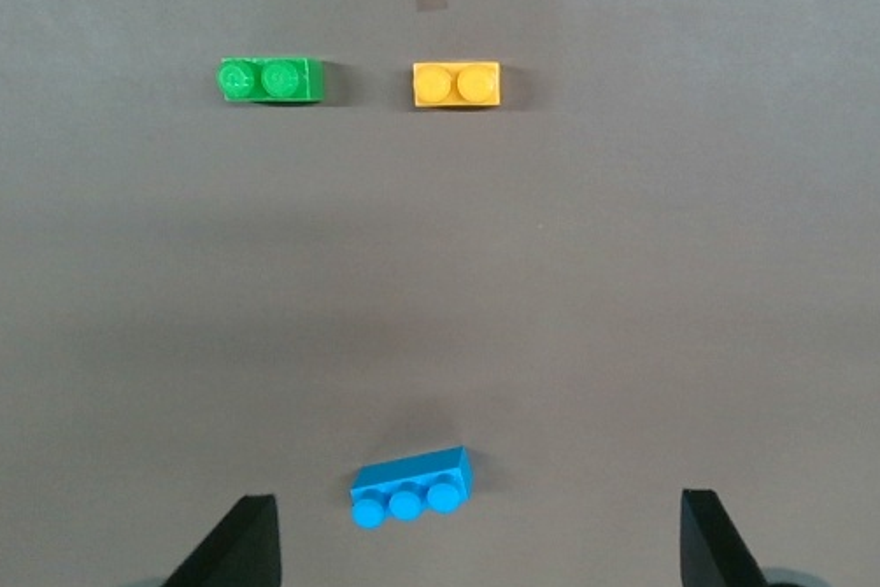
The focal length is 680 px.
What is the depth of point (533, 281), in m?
0.566
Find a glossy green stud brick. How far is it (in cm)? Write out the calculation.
Location: (249, 81)
Opposite edges: (218, 80), (323, 80)
Size in the image = 323 - 218 = 105 px
Real size ~ 7.3 cm
Distance from the camera = focal length * real size / size in the image = 680 * 7.3 / 105 = 47.3 cm
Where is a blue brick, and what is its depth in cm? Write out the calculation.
Location: (398, 489)
Opposite edges: (353, 500), (471, 476)
Size in the image = sqrt((471 - 353)**2 + (500 - 476)**2) = 120 px
Real size ~ 9.8 cm
Distance from the camera = focal length * real size / size in the image = 680 * 9.8 / 120 = 55.5 cm
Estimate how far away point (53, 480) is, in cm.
60.3
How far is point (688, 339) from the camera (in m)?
0.576
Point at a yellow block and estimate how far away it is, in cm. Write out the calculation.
Location: (440, 83)
Opposite edges: (414, 84), (498, 84)
Size in the image = 498 - 414 = 84 px
Real size ~ 6.0 cm
Distance from the camera = focal length * real size / size in the image = 680 * 6.0 / 84 = 48.6 cm
